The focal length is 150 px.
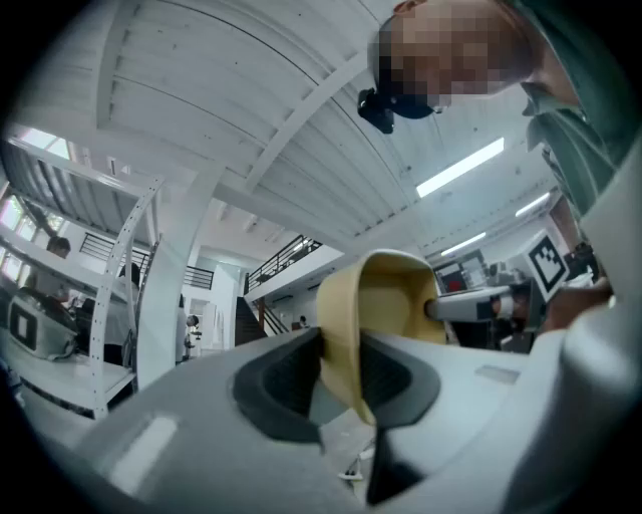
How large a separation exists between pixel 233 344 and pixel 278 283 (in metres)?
2.089

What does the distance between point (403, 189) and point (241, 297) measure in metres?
6.390

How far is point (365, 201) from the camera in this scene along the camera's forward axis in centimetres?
201.2

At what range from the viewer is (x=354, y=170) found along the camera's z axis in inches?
61.62

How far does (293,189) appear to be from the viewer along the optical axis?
169.6cm

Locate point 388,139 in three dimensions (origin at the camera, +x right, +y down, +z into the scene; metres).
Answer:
(0.631, -1.176, 1.236)

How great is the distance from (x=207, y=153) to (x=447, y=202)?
3487 mm

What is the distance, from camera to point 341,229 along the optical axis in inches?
99.72

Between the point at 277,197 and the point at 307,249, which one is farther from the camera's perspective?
the point at 307,249

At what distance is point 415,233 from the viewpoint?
2930 millimetres

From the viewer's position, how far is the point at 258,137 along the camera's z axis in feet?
3.613

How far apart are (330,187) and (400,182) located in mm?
925

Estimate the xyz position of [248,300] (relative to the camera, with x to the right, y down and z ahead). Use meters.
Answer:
(-2.930, 1.697, 5.233)

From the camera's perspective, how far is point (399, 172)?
1604mm

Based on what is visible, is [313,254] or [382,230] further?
[313,254]

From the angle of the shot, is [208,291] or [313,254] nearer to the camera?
[313,254]

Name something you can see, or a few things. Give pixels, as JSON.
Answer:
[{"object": "yellow container", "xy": [386, 301]}]

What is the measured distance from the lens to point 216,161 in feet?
3.932
